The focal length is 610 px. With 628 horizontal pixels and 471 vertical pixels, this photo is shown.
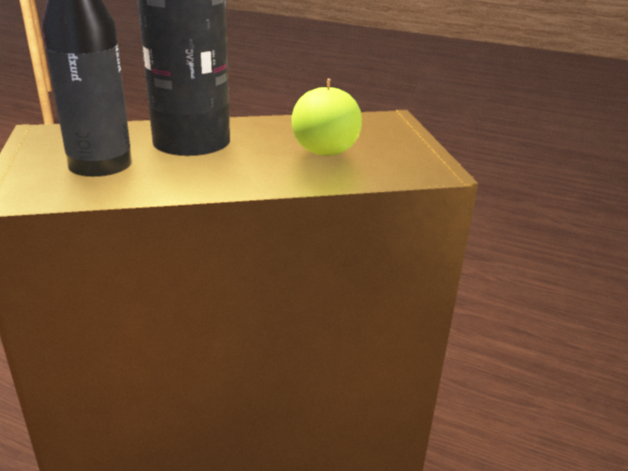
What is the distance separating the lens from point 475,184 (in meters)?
0.543

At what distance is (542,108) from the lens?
89.74 inches

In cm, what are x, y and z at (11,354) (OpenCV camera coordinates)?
(-26.6, 10.5, 53.6)

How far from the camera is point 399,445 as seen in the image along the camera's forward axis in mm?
703

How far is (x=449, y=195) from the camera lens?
1.769 ft

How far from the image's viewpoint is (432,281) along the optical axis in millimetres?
586

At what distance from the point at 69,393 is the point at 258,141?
11.73 inches

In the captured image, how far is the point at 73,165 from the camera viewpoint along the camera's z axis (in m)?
0.527

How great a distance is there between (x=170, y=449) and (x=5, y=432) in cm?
43.1

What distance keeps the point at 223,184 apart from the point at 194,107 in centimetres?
8.1

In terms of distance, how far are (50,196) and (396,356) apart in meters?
0.362

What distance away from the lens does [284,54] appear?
279.6 cm

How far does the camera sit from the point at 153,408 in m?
0.598

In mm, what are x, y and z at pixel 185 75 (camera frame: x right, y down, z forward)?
(-112, -140, 533)
